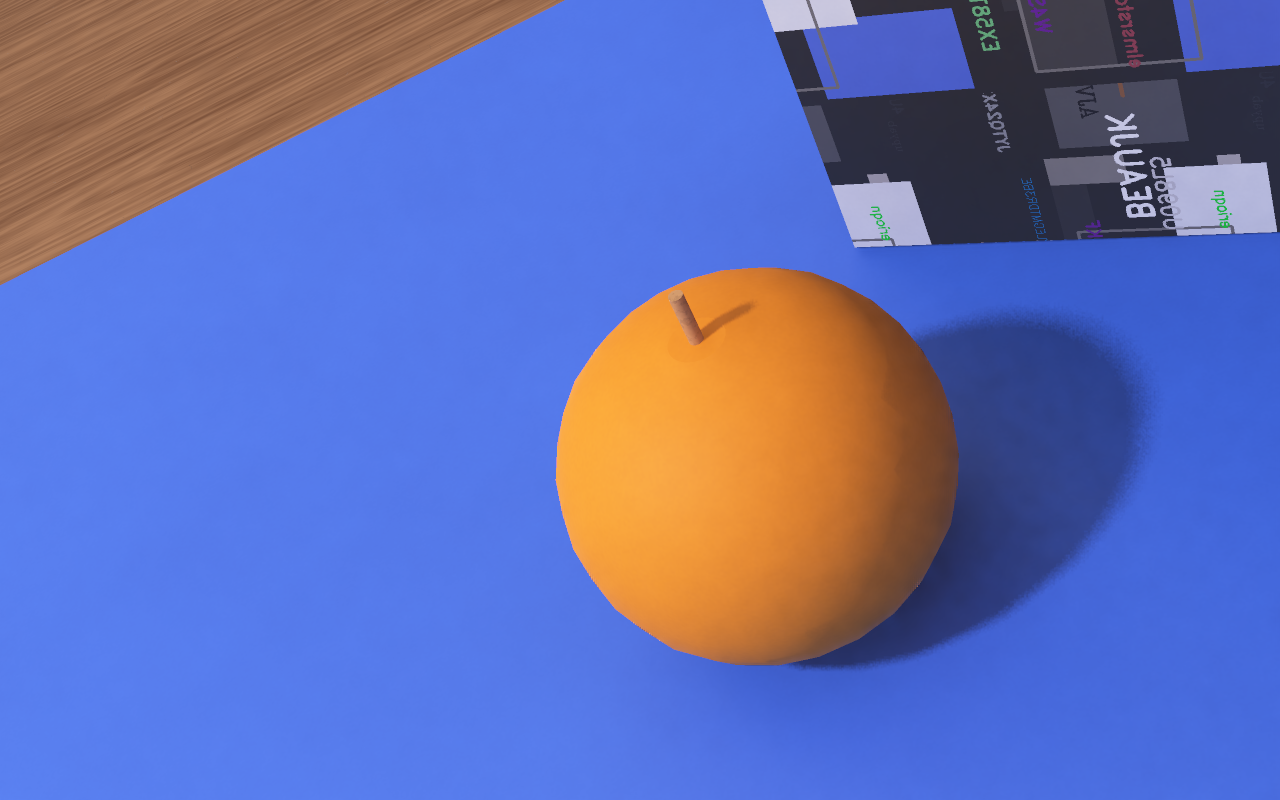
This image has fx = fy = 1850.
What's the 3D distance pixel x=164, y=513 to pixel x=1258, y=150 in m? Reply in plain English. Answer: Taking depth into account, pixel x=164, y=513 and pixel x=1258, y=150 are 0.243 m apart.
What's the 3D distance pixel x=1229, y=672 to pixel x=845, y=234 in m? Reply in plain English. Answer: Taking depth into account, pixel x=1229, y=672 and pixel x=845, y=234 are 0.139 m apart.
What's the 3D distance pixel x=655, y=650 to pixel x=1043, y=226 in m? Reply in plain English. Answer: Taking depth into account, pixel x=655, y=650 and pixel x=1043, y=226 are 0.117 m apart.
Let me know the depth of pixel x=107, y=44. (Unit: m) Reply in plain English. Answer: The camera sees pixel x=107, y=44 at a depth of 2.097 m.
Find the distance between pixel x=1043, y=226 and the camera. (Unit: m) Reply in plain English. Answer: Relative to the camera, pixel x=1043, y=226 sits at a depth of 0.371 m.
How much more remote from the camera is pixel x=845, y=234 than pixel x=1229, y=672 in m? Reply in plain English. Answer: Subtracting the depth of pixel x=1229, y=672 from that of pixel x=845, y=234 gives 0.103 m.
